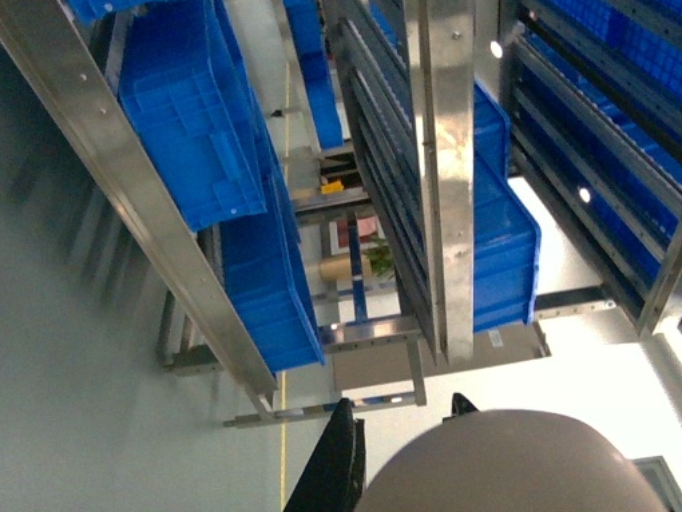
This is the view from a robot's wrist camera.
Determine whether pixel 526,27 is positioned farther from the camera than pixel 464,24. Answer in JSON.
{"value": true}
Determine whether pixel 586,131 is positioned farther from the camera than pixel 256,312. Answer in JSON.
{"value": true}
Determine whether pixel 230,68 is positioned farther from the camera than pixel 440,40. Answer in JSON.
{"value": true}
i need the depth for pixel 134,112
[meters] Answer in JSON.
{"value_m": 0.91}
how far between pixel 230,68 and pixel 464,24
[meters] Answer in JSON.
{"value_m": 0.68}
Compute the norm of the vector from pixel 440,40 to pixel 586,131. [meters] Answer in JSON.
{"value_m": 0.91}
Based on this photo, what's the distance between pixel 134,112 and pixel 256,312 in meters? Answer in JSON.
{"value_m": 0.53}
